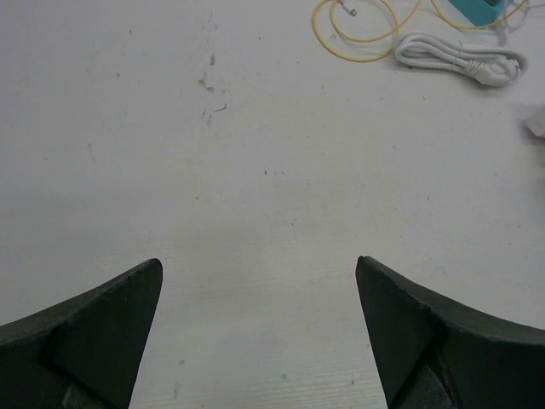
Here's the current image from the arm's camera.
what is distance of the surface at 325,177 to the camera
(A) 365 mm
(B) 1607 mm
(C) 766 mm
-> (A)
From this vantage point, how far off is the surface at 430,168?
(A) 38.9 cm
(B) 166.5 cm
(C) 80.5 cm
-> (A)
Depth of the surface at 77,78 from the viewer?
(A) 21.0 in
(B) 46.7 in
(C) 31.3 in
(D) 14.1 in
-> (D)
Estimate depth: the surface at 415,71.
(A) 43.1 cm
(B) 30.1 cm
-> (A)
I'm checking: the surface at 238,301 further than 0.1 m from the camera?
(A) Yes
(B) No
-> (A)
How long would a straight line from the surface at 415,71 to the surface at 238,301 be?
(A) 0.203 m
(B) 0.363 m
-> (B)
